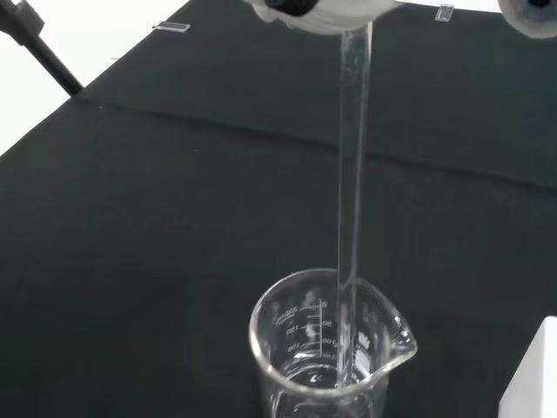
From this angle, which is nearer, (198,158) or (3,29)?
(198,158)

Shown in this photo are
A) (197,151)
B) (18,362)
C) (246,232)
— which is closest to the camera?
(18,362)

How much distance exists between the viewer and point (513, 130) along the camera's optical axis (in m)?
0.50

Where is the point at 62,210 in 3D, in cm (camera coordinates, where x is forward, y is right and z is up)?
(45.2, -18.4, 0.0)

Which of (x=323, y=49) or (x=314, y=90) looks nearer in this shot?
(x=314, y=90)

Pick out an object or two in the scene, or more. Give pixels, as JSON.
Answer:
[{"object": "small clear glass beaker", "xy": [329, 353]}, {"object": "thin glass rod", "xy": [352, 173]}]

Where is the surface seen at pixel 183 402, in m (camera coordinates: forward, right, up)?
(0.321, -0.059, -0.116)

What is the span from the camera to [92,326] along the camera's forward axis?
364 millimetres

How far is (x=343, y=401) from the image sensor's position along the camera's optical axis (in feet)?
0.74

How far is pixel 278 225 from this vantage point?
426mm

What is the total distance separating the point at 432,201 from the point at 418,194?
0.01 m

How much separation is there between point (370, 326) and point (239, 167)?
0.25 m

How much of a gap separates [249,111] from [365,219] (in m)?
0.19

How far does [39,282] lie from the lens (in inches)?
15.55

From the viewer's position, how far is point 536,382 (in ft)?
0.78

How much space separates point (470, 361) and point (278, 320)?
0.14 metres

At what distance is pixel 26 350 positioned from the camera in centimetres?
35.3

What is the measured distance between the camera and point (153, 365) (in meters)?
0.34
